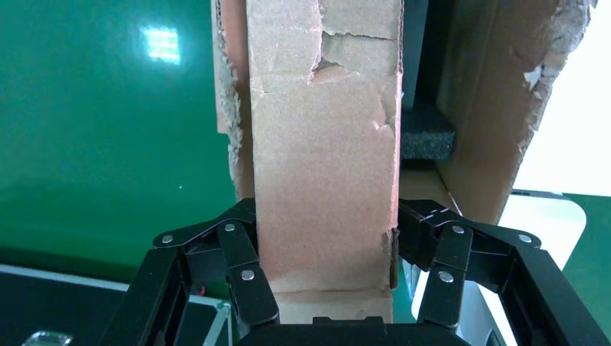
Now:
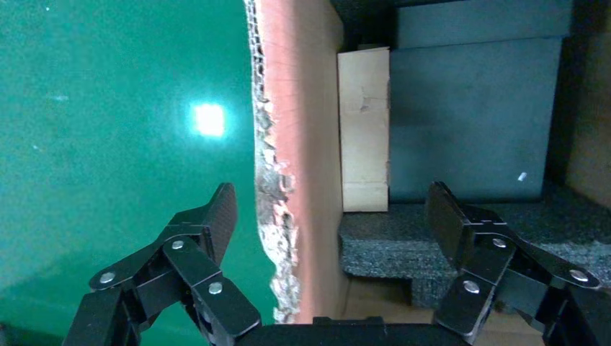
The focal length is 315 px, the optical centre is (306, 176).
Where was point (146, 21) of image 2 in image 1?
out of view
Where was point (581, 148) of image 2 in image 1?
[442, 80]
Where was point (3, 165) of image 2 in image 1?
out of view
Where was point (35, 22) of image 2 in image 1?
out of view
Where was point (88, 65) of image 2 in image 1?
out of view
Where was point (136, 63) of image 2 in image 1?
out of view
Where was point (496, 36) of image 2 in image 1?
out of view
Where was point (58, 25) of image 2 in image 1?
out of view
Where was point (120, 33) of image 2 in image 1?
out of view
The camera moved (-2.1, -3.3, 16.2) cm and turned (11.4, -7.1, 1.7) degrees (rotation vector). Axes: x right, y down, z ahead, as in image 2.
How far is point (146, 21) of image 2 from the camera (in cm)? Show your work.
In image 1: out of view, so can't triangulate
Estimated depth ≈ 38.6 cm
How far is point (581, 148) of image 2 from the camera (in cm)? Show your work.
In image 1: (442, 80)
Lens distortion: small
Without the rotation = (442, 80) rotated by (-11.4, 7.1, -1.7) degrees = (482, 137)
Shift in x = 482 - 581 = -99 px
Pixels from centre = 482 - 306 = 176 px
Depth = (focal length * move right - pixels from centre * move ahead) / shift = (315 * (-2.1) - 176 * 16.2) / (-99) = (-661.5 - 2851.2) / (-99) = -3512.7 / (-99) = 35.5 cm
